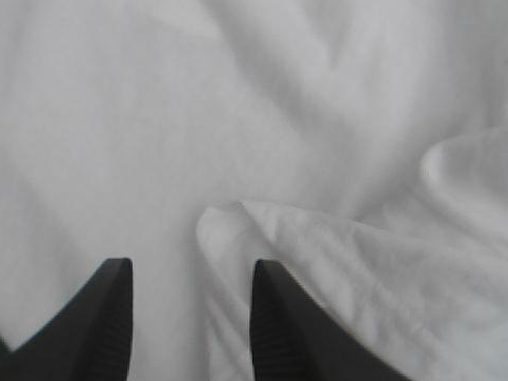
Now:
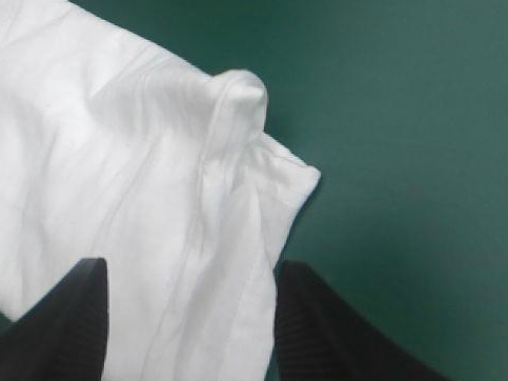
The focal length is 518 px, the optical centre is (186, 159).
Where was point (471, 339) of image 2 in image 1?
out of view
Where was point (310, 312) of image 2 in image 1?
on the gripper
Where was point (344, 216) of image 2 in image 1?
out of view
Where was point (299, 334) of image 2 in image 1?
on the gripper
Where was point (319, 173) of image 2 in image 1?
out of view
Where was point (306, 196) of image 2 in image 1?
out of view
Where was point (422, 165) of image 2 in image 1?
out of view
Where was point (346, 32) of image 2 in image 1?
out of view
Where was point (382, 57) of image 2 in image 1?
out of view
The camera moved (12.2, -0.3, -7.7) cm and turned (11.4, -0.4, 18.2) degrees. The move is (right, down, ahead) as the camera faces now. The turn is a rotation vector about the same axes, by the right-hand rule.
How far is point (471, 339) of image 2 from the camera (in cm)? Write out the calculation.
Same point in image 1: out of view, so can't triangulate
Depth by eye ≈ 20.7 cm
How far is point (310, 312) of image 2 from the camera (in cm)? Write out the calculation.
Same point in image 1: it moves with the camera, so can't triangulate
Depth by eye ≈ 9.4 cm
